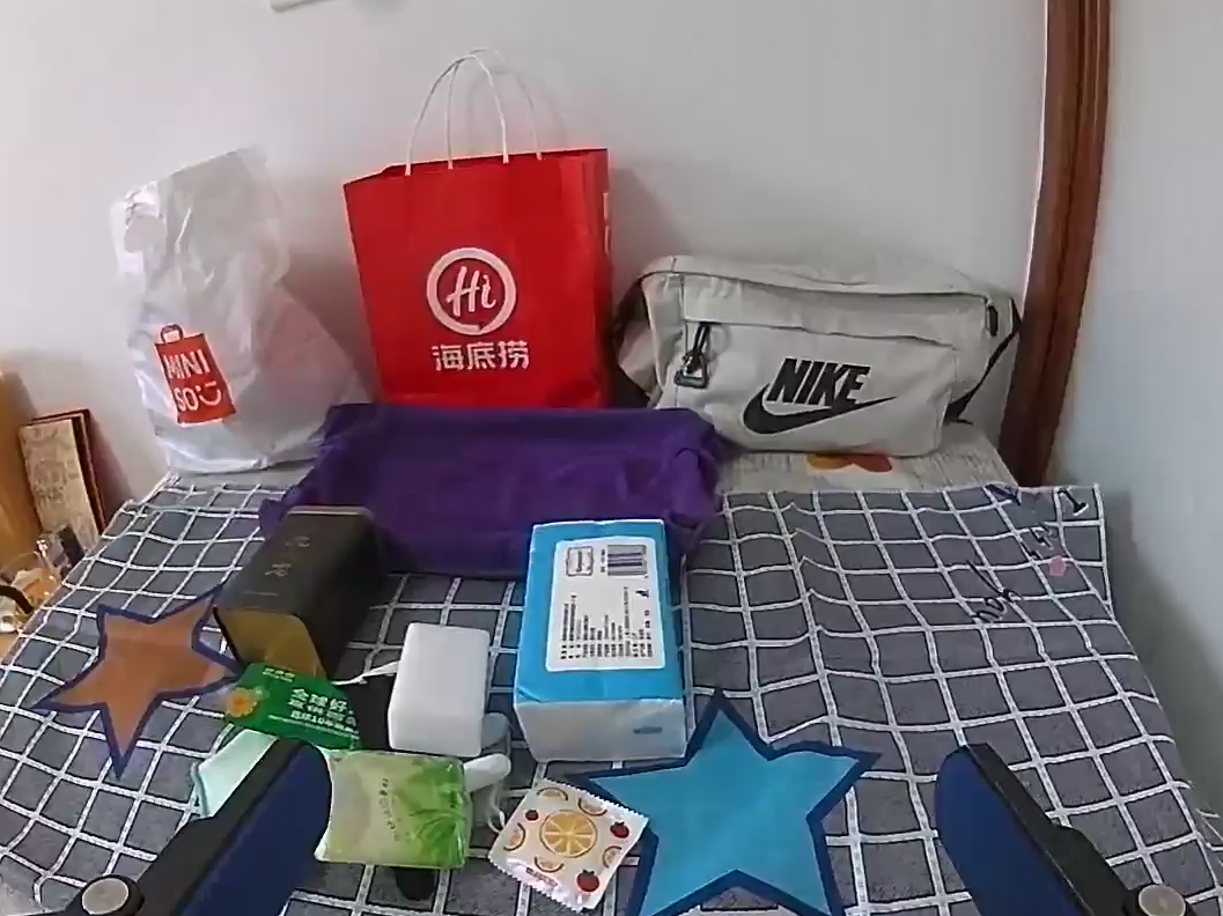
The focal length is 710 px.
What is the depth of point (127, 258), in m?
0.51
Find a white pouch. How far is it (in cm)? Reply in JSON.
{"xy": [795, 361], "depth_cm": 61.7}
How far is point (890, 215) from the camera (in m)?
0.67
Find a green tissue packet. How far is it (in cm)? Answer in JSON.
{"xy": [397, 811], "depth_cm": 31.3}
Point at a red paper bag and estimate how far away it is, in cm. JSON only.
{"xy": [480, 257], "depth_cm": 59.4}
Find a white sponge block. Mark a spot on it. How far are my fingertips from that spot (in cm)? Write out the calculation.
Where the fingertips would meet: pixel (640, 737), depth ≈ 12.9 cm
White sponge block: pixel (435, 706), depth ≈ 35.4 cm
Ahead = object depth - fingertip depth = 35.4 - 12.9 = 22.5 cm
Right of the fingertips ≈ -10.4 cm
Down from the fingertips ≈ 4.9 cm
Distance = √(ahead² + right² + down²) = √(22.5² + (-10.4)² + 4.9²) = 25.3 cm
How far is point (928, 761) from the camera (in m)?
0.37
